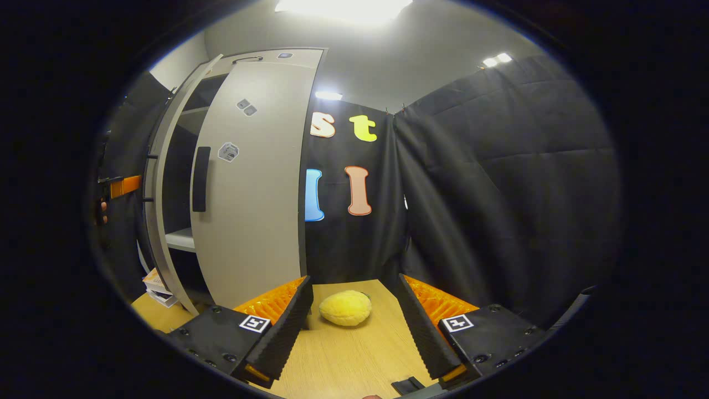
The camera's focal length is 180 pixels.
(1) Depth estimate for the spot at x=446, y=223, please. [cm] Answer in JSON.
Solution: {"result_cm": 81.3}
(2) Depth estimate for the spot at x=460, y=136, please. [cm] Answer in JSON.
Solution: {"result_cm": 75.1}
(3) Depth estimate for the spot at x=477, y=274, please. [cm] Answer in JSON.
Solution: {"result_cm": 60.6}
